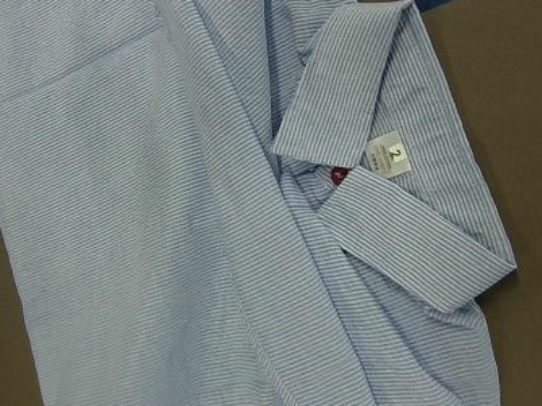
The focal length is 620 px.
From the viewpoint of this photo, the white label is 38 centimetres away.
